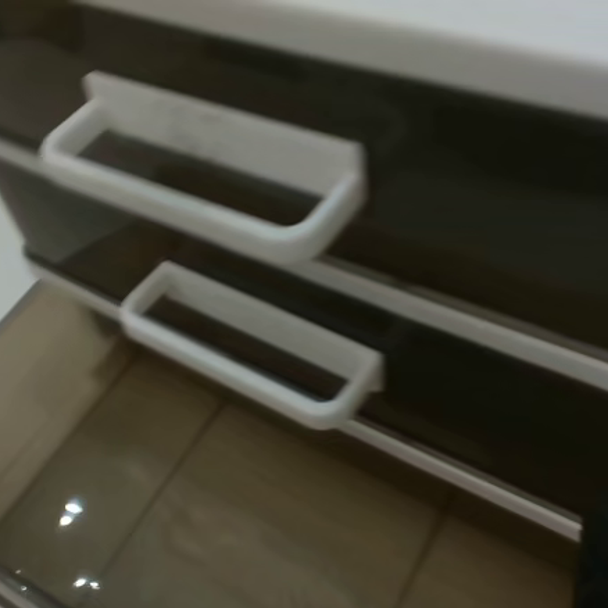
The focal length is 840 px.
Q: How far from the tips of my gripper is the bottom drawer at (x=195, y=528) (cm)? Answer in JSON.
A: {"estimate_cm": 33.2}
